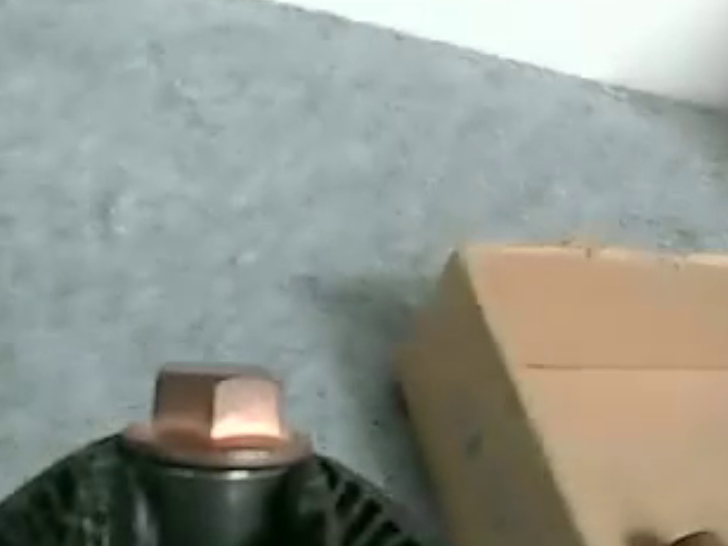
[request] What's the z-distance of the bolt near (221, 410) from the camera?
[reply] around 11.7 centimeters
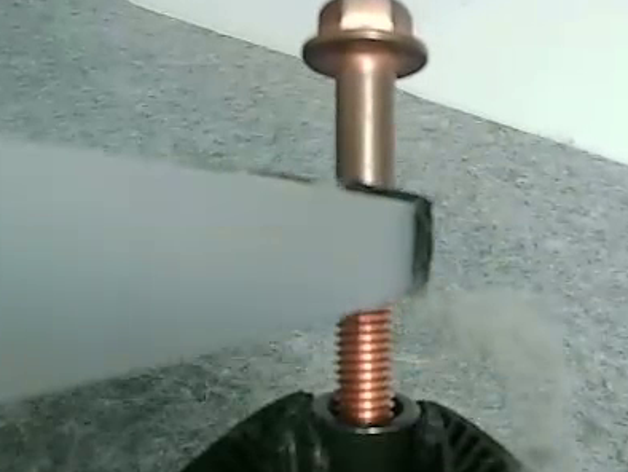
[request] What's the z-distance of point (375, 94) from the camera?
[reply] around 11.1 centimeters
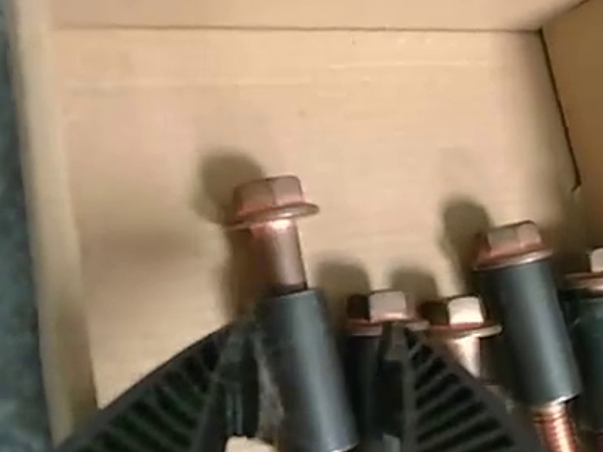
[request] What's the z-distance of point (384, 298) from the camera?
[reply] around 16.3 centimeters
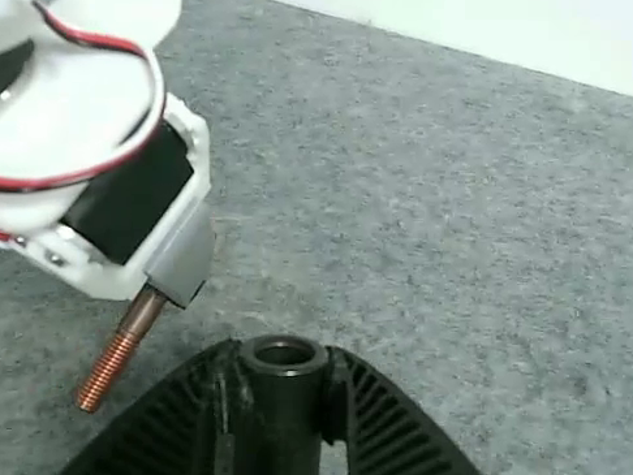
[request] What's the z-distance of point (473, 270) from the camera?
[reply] around 26.2 centimeters
